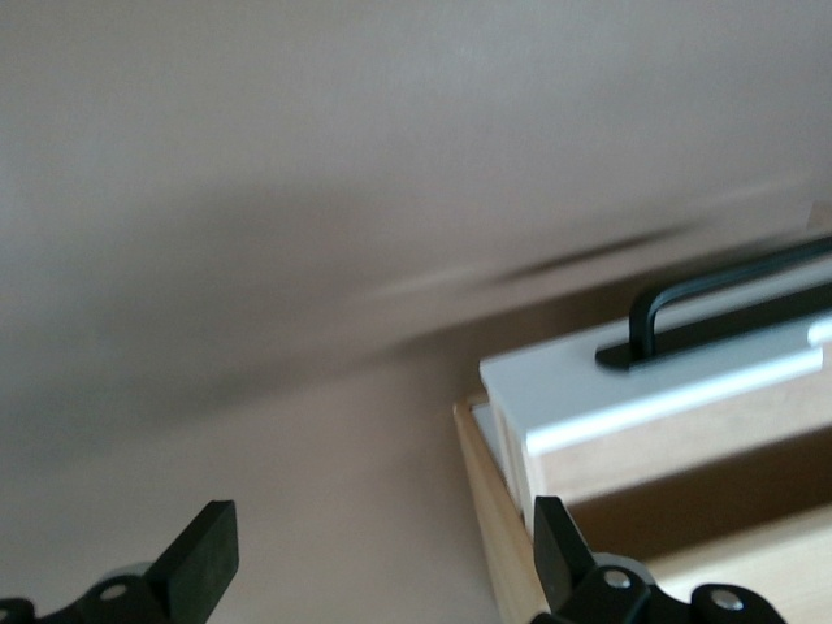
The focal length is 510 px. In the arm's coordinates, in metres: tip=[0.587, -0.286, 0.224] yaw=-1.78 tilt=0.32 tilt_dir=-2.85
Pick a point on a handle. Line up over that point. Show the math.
Handle: pixel (637, 351)
Going straight down, the gripper lands at: (357, 292)
Error right in the picture: about 0.133 m
Error up in the picture: about 0.009 m (as if seen from straight overhead; perspective puts the point's pixel below the landing spot)
Picture right, in the arm's axes = (cos(yaw), sin(yaw)) = (cos(-1.78), sin(-1.78)) = (-0.208, -0.978)
Picture up, in the arm's axes = (-sin(yaw), cos(yaw)) = (0.978, -0.208)
Move = error right * picture right + error up * picture up = 0.133 * (-0.208, -0.978) + 0.009 * (0.978, -0.208) = (-0.019, -0.132) m
Goal = tip + move = (0.587, -0.286) + (-0.019, -0.132) = (0.568, -0.418) m
Length of the move = sqrt((-0.019)^2 + (-0.132)^2) = 0.133 m
Lined up before the move (within 0.02 m)? 0.133 >= 0.02, so no
